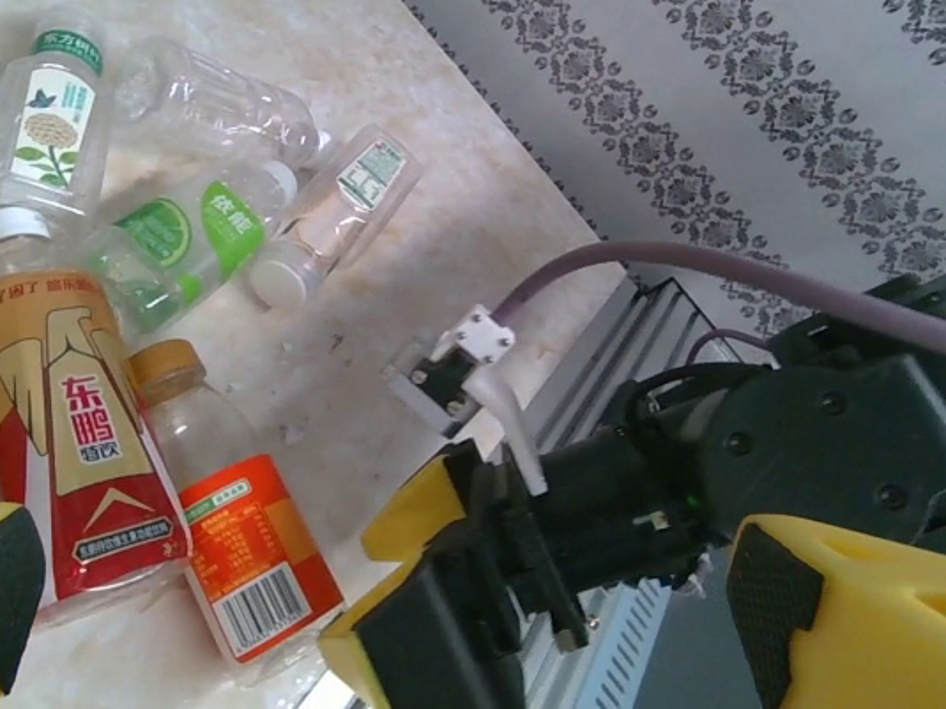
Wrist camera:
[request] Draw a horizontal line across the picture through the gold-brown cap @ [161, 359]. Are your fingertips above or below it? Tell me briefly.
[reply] The fingertips appear below the gold-brown cap @ [161, 359] in the picture.
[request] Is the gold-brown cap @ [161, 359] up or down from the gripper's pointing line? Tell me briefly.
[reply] Shift down.
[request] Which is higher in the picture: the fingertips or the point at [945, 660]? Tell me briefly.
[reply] In the picture, the fingertips appear higher than the point at [945, 660].
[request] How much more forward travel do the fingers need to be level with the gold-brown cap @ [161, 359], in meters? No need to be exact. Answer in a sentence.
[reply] For the fingertips to be even with the gold-brown cap @ [161, 359], the arm must advance 0.22m.
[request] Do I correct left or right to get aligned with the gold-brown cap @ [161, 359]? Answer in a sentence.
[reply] To center on the gold-brown cap @ [161, 359], the arm must translate left.
